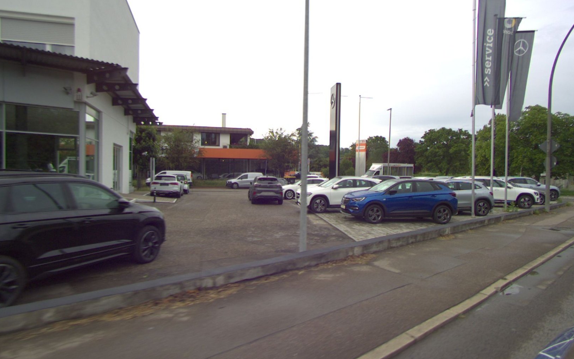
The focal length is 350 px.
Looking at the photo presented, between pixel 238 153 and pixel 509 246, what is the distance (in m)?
39.5

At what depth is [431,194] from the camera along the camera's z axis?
1329 centimetres

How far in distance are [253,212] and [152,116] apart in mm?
12447

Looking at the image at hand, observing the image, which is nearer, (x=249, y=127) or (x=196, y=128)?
(x=196, y=128)

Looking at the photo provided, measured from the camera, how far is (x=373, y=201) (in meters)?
12.9

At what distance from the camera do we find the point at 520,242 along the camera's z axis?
8525mm

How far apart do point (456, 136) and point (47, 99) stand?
232ft

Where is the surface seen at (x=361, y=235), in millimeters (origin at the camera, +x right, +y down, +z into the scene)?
(2154, 1586, 10338)

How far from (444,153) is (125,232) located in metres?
70.9

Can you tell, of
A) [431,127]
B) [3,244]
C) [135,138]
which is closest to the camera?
[3,244]

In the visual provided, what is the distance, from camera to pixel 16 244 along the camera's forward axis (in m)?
4.05

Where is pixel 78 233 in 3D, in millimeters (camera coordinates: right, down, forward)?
(-2993, 742, 4887)

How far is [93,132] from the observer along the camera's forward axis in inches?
599

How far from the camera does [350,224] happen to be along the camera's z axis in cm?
1225

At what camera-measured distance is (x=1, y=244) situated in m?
3.89

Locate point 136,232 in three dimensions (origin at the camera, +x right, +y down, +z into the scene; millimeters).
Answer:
(-2645, 887, 6021)

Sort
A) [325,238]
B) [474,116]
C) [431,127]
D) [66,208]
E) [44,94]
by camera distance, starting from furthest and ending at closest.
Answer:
1. [431,127]
2. [474,116]
3. [44,94]
4. [325,238]
5. [66,208]

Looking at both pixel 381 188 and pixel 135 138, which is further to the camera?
pixel 135 138

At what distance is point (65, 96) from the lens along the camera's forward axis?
12707 millimetres

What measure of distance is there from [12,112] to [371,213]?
13241mm

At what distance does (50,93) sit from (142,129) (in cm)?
1544

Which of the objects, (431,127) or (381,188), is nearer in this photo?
(381,188)

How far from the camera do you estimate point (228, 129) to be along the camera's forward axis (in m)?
46.2
